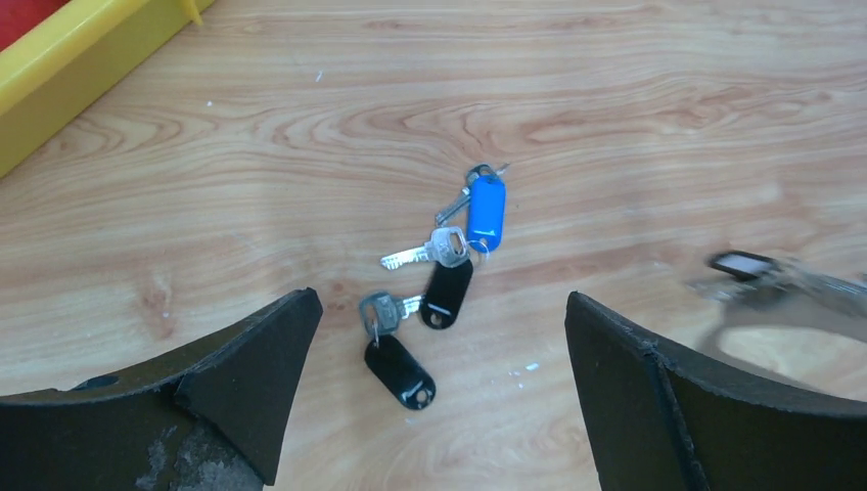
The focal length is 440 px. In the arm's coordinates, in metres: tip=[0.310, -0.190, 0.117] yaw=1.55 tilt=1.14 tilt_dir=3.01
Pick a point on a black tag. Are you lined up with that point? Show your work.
Black tag: pixel (390, 360)
Spot straight below the gripper: (395, 322)
Gap right in the picture: about -0.002 m
Gap up in the picture: about -0.020 m
Picture right, in the arm's axes = (cos(yaw), sin(yaw)) = (cos(1.55), sin(1.55)) = (0.021, 1.000)
Picture up, in the arm's axes = (-sin(yaw), cos(yaw)) = (-1.000, 0.021)
Move = gap right * picture right + gap up * picture up = -0.002 * (0.021, 1.000) + (-0.020) * (-1.000, 0.021) = (0.020, -0.002) m
New position = tip + move = (0.310, -0.190) + (0.020, -0.002) = (0.330, -0.192) m
Distance to move = sqrt(0.020^2 + (-0.002)^2) = 0.02010 m
Lined up (within 0.02 m)? 0.02010 >= 0.02, so no
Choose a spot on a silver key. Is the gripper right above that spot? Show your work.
Silver key: pixel (383, 309)
Spot straight below the gripper: (395, 322)
Gap right in the picture: about -0.006 m
Gap up in the picture: about 0.008 m
Picture right, in the arm's axes = (cos(yaw), sin(yaw)) = (cos(1.55), sin(1.55)) = (0.021, 1.000)
Picture up, in the arm's axes = (-sin(yaw), cos(yaw)) = (-1.000, 0.021)
Move = gap right * picture right + gap up * picture up = -0.006 * (0.021, 1.000) + 0.008 * (-1.000, 0.021) = (-0.008, -0.006) m
New position = tip + move = (0.310, -0.190) + (-0.008, -0.006) = (0.302, -0.196) m
Distance to move = sqrt((-0.008)^2 + (-0.006)^2) = 0.010 m
Lined up (within 0.02 m)? 0.010 < 0.02, so yes
